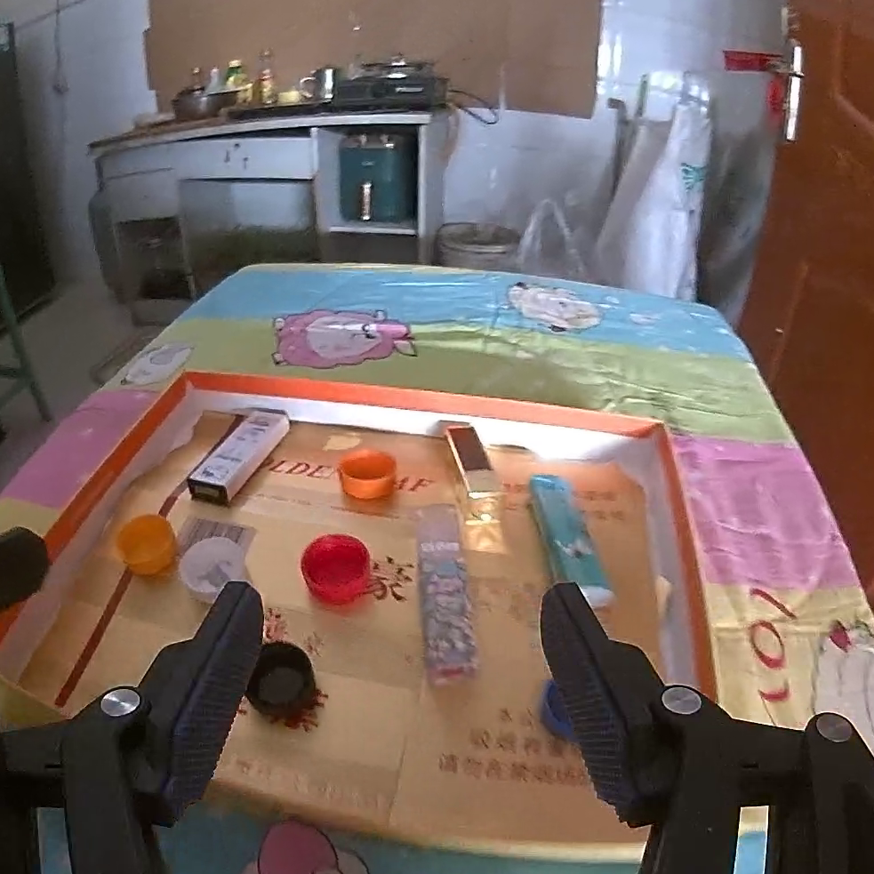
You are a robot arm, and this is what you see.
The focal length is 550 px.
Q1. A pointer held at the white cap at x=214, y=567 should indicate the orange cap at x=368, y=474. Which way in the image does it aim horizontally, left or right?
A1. right

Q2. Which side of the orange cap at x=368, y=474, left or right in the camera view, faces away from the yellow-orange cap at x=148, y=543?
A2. right

